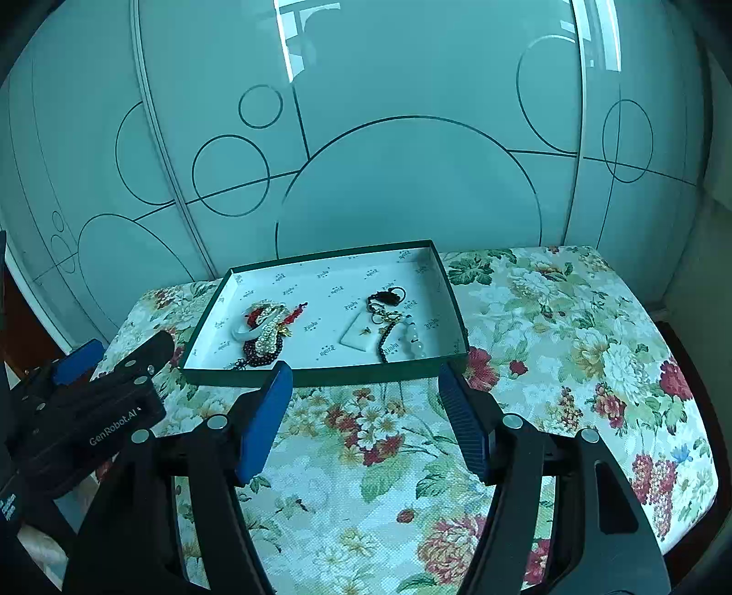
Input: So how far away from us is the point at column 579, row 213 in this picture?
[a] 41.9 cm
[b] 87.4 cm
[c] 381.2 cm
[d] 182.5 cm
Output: a
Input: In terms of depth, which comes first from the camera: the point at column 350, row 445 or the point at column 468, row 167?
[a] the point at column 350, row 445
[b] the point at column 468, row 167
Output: a
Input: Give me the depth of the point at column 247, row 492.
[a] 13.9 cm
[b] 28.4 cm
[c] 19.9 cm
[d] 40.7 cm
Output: c
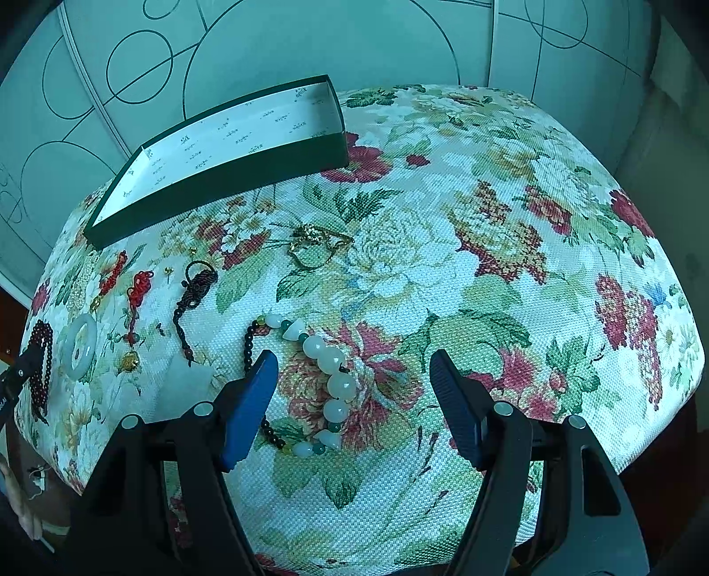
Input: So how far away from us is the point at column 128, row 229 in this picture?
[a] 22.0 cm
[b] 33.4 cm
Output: a
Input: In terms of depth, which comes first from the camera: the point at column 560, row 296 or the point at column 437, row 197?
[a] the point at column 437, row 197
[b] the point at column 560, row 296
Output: b
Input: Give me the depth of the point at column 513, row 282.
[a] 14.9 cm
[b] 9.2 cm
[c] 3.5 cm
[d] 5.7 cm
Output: a
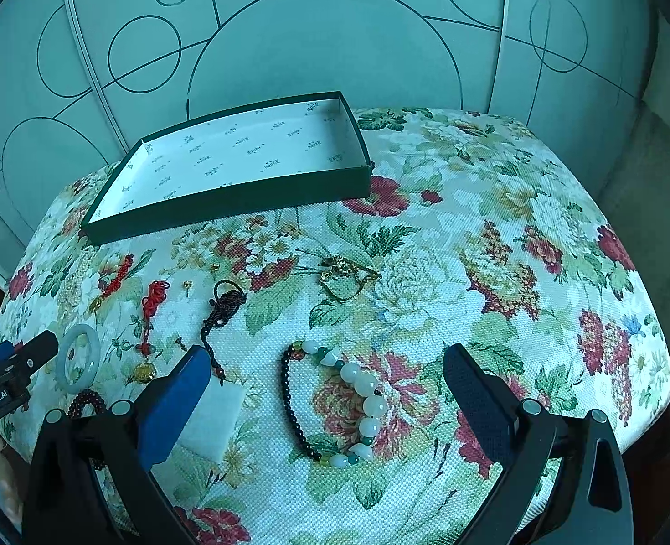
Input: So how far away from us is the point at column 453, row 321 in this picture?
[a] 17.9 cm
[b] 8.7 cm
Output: a
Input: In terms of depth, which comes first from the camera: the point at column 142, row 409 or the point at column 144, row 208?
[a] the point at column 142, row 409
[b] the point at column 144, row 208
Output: a
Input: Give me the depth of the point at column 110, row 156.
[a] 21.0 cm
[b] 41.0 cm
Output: b
